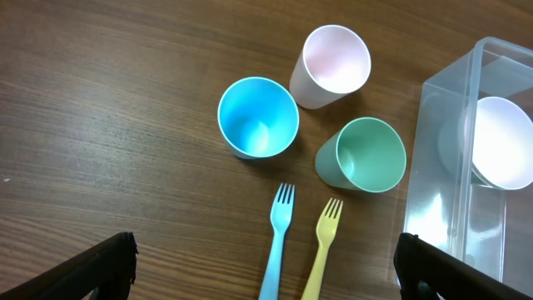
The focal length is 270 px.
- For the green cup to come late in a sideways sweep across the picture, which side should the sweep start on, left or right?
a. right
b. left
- b.
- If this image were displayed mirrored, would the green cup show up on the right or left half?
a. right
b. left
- b.
